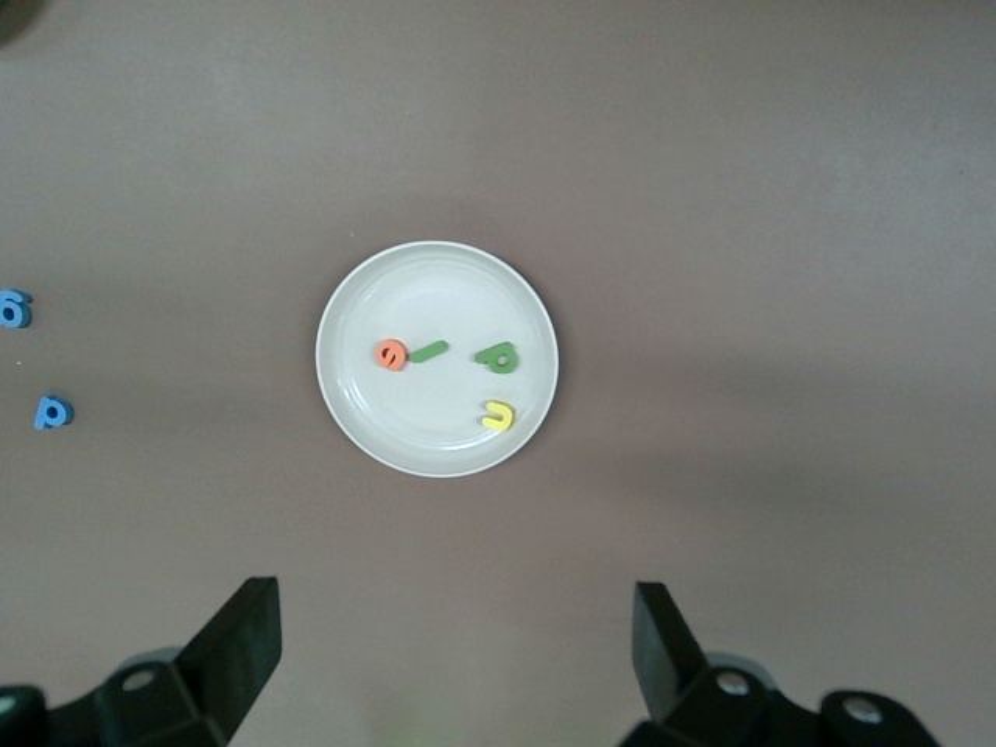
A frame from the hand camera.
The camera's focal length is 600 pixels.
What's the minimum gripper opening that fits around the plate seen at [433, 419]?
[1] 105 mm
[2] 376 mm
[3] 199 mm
3
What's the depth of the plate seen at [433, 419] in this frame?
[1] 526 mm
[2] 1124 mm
1
